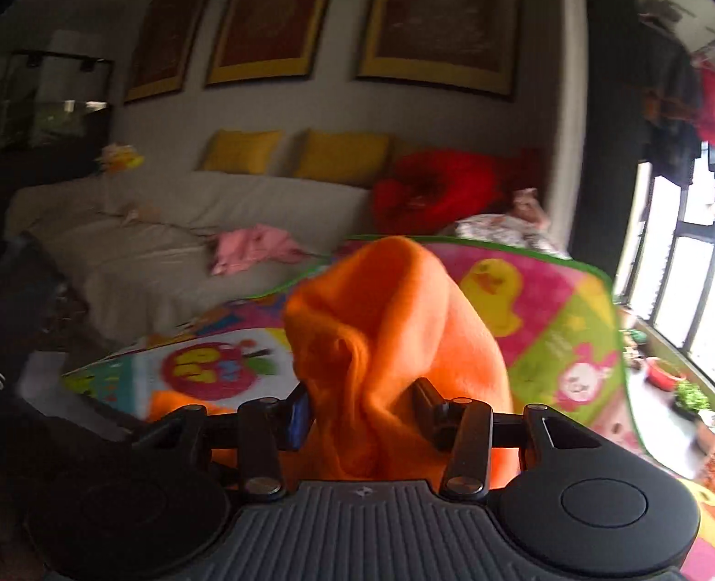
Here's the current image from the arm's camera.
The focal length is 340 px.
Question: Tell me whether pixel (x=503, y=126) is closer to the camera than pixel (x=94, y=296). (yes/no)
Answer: No

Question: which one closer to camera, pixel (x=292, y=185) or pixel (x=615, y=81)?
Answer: Pixel (x=615, y=81)

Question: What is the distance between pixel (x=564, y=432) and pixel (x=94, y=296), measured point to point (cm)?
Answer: 127.2 centimetres

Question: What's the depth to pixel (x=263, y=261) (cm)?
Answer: 104.1 centimetres

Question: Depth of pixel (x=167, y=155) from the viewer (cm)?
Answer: 171.9 centimetres

